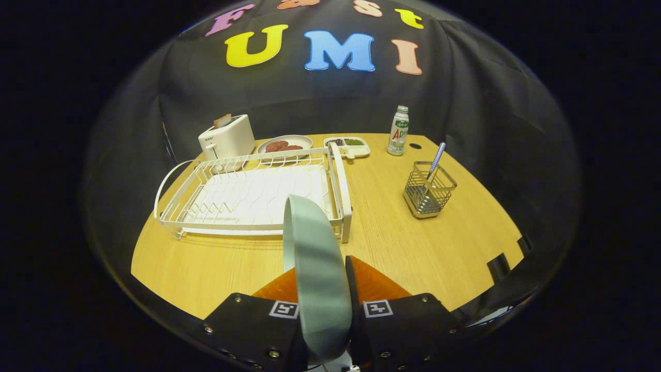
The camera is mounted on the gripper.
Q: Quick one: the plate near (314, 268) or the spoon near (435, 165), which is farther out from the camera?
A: The spoon.
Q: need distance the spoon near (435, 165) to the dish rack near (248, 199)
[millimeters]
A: Around 450 mm.
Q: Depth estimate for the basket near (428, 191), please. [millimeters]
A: Around 301 mm.
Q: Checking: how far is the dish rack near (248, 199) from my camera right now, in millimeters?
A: Around 374 mm.
